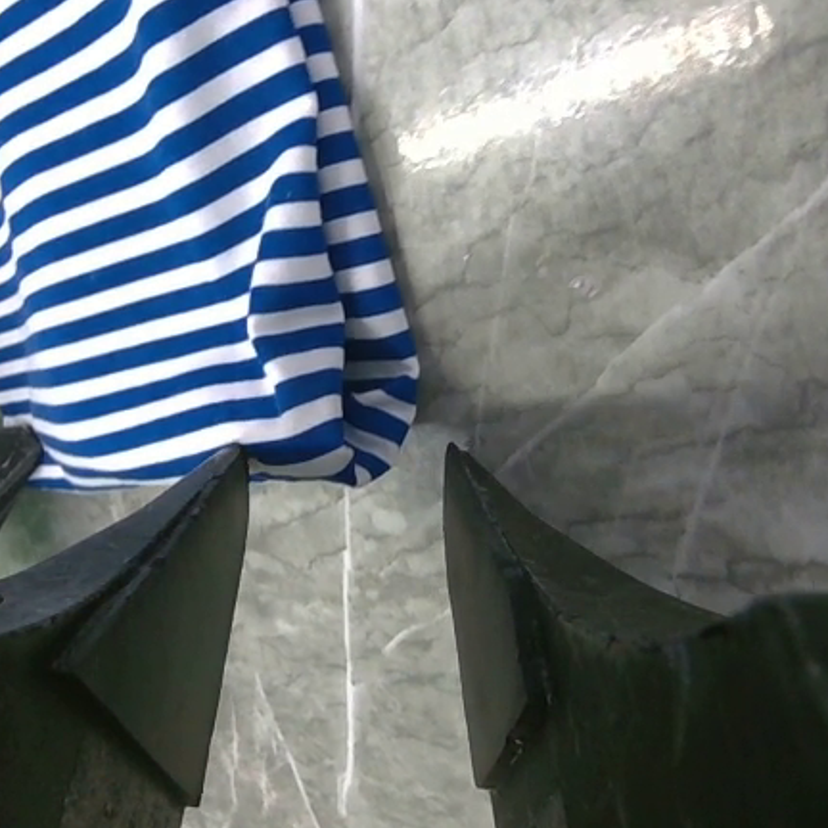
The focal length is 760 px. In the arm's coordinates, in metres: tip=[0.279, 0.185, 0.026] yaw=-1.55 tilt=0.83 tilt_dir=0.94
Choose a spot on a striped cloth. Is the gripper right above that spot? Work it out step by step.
Striped cloth: at (100, 102)
Going straight down, the gripper lands at: (342, 468)
Offset right in the picture: about -0.062 m
Offset up in the picture: about 0.066 m
Picture right, in the arm's axes = (cos(yaw), sin(yaw)) = (cos(-1.55), sin(-1.55)) = (0.021, -1.000)
Picture up, in the arm's axes = (-sin(yaw), cos(yaw)) = (1.000, 0.021)
Move = offset right * picture right + offset up * picture up = -0.062 * (0.021, -1.000) + 0.066 * (1.000, 0.021) = (0.065, 0.063) m
Goal = tip + move = (0.279, 0.185) + (0.065, 0.063) = (0.344, 0.248) m
Distance to move = sqrt(0.065^2 + 0.063^2) = 0.091 m
Lined up (within 0.02 m)? 0.091 >= 0.02, so no
